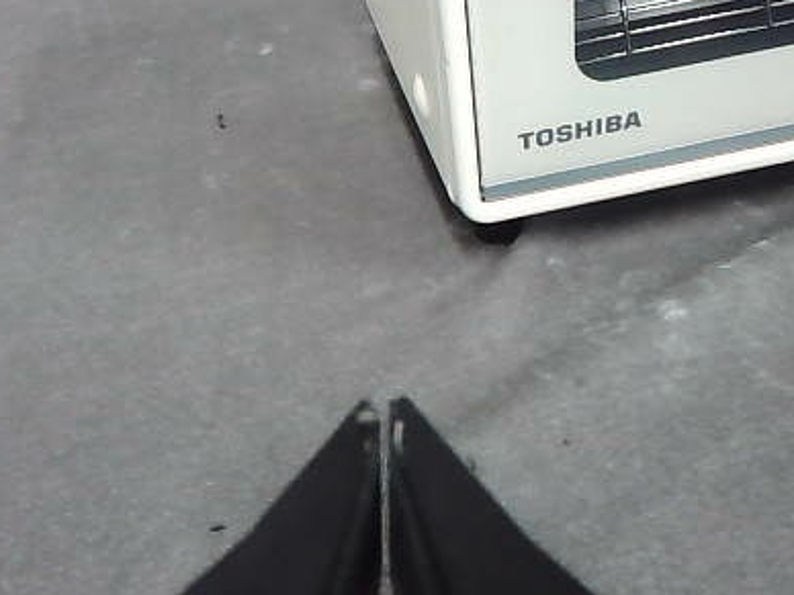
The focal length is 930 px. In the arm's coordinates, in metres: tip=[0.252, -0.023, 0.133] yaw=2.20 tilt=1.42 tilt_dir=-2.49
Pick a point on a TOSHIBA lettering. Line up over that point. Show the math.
TOSHIBA lettering: at (576, 133)
Going straight down, the gripper lands: below the image
Gap right in the image ~ 0.055 m
Gap up in the image ~ 0.178 m
Image right, in the arm's axes = (cos(yaw), sin(yaw)) = (cos(2.20), sin(2.20)) = (-0.589, 0.808)
Image up, in the arm's axes = (-sin(yaw), cos(yaw)) = (-0.808, -0.589)
Move = gap right * image right + gap up * image up = 0.055 * (-0.589, 0.808) + 0.178 * (-0.808, -0.589) = (-0.176, -0.060) m
Goal = tip + move = (0.252, -0.023) + (-0.176, -0.060) = (0.076, -0.083) m
Length of the move = sqrt((-0.176)**2 + (-0.060)**2) = 0.186 m
Lined up before the move (within 0.02 m)? 0.186 >= 0.02, so no
